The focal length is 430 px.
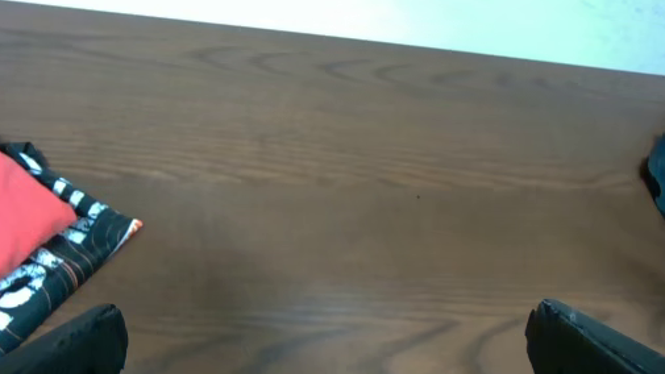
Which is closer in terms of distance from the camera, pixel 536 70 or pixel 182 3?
pixel 182 3

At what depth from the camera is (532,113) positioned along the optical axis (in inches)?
28.24

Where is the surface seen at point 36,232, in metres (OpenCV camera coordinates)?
(-0.237, 0.036, 0.339)

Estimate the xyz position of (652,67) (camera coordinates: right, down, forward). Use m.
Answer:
(0.682, -0.254, 0.898)

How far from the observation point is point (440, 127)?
64.1cm

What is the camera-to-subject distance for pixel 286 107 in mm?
596

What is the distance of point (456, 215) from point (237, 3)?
47.2 centimetres

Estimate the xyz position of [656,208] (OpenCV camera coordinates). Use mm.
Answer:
(475, 32, 625)

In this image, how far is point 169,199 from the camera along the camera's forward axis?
0.457 meters

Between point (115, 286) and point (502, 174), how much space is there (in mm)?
497

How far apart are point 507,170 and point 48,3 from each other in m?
0.731

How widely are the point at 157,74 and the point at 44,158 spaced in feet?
0.627

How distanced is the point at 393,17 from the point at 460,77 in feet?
0.514

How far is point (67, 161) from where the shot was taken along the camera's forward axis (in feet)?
1.510

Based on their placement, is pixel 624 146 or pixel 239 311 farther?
pixel 624 146

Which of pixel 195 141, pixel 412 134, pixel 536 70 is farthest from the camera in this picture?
pixel 536 70

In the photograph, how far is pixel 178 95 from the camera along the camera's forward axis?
22.19 inches

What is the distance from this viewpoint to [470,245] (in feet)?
1.659

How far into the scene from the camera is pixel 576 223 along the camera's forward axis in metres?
0.568

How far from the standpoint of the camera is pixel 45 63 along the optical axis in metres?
0.551

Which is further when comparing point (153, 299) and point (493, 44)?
point (493, 44)

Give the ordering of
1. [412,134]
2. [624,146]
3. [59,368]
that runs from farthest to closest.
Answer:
[624,146], [412,134], [59,368]

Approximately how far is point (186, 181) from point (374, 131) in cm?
26.6
